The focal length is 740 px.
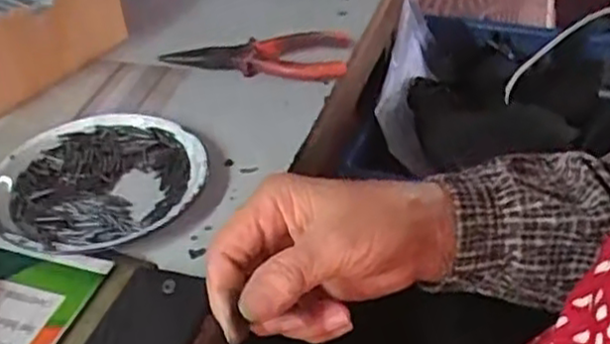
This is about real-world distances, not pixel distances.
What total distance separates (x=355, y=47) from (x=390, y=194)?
0.253 m

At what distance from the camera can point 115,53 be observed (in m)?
0.620

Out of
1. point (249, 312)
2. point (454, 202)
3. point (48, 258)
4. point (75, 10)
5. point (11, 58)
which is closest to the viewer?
point (249, 312)

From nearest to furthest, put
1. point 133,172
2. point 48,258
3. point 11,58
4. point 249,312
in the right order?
point 249,312
point 48,258
point 133,172
point 11,58

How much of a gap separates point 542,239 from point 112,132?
291mm

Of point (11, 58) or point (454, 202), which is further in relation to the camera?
point (11, 58)

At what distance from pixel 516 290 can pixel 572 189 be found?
2.53 inches

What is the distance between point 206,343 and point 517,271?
0.545 ft

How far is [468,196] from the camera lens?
14.91 inches

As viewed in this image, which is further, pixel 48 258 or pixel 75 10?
pixel 75 10

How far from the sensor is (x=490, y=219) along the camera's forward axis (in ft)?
1.244

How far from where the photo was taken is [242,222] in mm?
355

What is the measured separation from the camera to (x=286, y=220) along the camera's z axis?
356 millimetres

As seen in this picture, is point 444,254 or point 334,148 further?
point 334,148

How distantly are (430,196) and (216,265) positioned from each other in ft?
0.367

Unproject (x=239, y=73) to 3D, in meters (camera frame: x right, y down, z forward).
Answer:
(-0.051, -0.077, 0.573)

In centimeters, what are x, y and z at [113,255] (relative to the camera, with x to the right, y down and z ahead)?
(-10.9, 4.7, 41.6)

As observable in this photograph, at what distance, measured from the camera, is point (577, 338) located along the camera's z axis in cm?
32.0

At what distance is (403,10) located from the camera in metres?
0.711

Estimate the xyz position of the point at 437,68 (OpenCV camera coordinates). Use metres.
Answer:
(0.139, -0.108, 0.775)

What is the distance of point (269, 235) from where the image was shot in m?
0.354

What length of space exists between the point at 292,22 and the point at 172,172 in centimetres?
60.8

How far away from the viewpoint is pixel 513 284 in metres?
0.394
